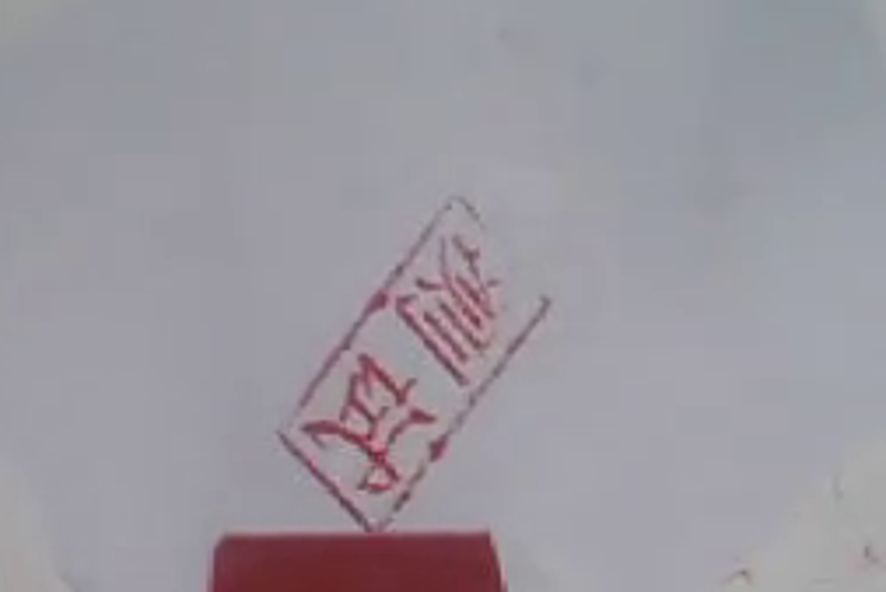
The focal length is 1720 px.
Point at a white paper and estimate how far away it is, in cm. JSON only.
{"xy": [555, 50], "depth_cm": 21.7}
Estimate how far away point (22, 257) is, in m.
0.184
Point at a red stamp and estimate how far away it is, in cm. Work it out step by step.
Location: (435, 338)
Endpoints: (327, 484), (499, 250)
Apparent span = √((499 - 327)² + (484 - 250)²) = 290 px
Physical span ≈ 3.7 cm
Distance = focal length · physical span / apparent span = 1720 · 3.7 / 290 = 21.9 cm
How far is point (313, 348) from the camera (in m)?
0.203
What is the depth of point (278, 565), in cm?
12.6
